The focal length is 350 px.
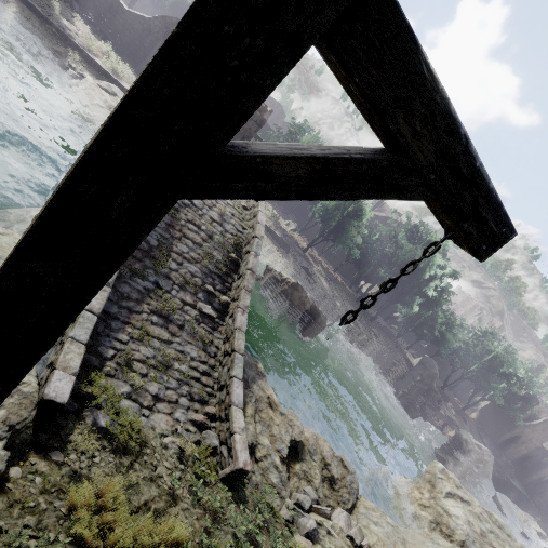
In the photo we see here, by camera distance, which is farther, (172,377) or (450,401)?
(450,401)

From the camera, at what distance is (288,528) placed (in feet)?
25.1

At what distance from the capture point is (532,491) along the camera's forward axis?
203 ft

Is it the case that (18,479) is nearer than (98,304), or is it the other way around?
(18,479)

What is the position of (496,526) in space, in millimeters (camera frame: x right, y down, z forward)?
(9439, 10802, 15572)

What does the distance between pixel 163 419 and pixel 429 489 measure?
14.4 m

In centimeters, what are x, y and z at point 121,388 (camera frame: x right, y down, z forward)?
(-297, 222, 652)

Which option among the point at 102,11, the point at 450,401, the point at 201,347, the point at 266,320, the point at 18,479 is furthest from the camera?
the point at 450,401

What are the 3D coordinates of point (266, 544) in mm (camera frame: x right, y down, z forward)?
(-155, 4774, 6156)

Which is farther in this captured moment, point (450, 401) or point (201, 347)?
point (450, 401)

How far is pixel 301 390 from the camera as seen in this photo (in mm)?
16879

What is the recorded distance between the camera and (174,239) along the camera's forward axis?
9713 millimetres

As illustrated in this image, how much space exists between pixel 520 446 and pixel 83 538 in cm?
7444

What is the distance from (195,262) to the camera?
9.99 meters

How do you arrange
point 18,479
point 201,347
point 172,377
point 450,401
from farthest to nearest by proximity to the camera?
point 450,401
point 201,347
point 172,377
point 18,479

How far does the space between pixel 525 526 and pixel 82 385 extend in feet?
176

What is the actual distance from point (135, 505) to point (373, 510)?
7727 millimetres

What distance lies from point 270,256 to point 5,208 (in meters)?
20.7

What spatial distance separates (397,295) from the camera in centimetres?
4195

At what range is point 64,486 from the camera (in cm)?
437

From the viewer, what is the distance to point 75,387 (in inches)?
225

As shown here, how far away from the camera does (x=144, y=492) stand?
17.0 feet

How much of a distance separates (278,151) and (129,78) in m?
29.6
